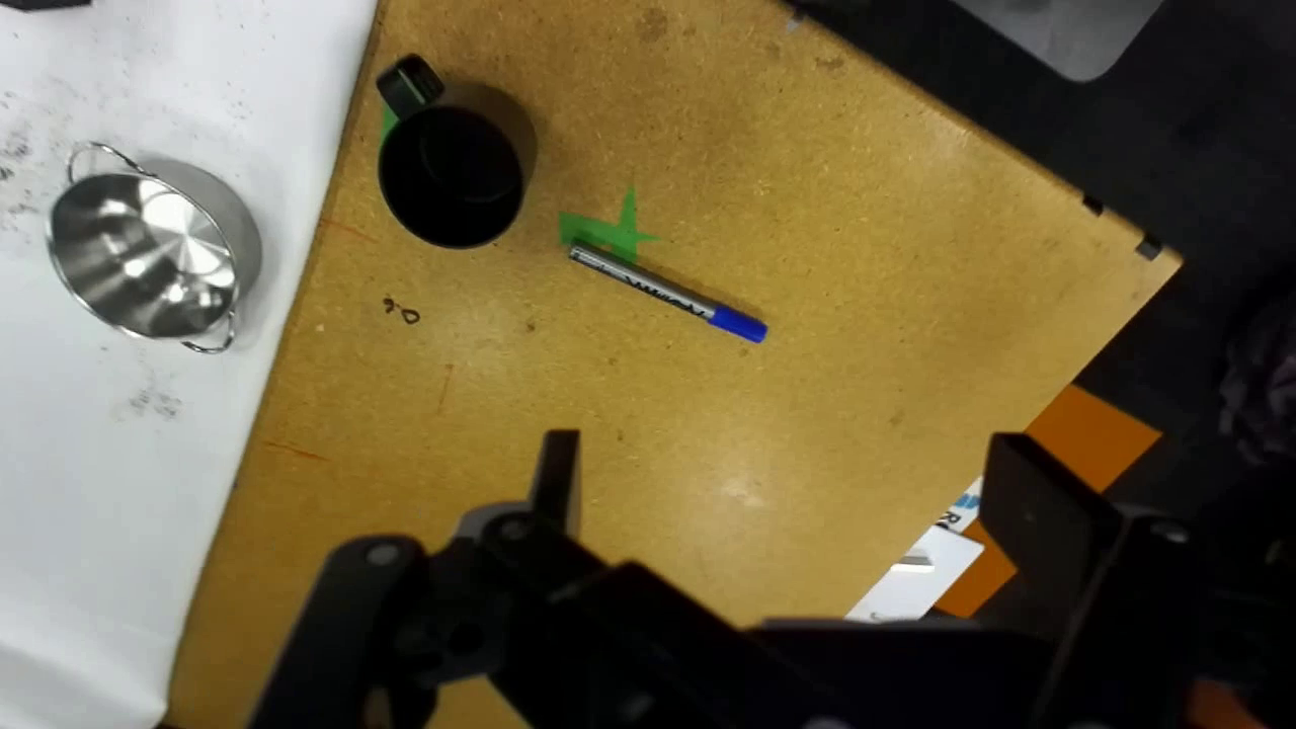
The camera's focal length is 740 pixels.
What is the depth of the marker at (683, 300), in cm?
58.0
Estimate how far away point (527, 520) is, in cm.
11.7
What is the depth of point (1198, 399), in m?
1.656
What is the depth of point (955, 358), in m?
0.618
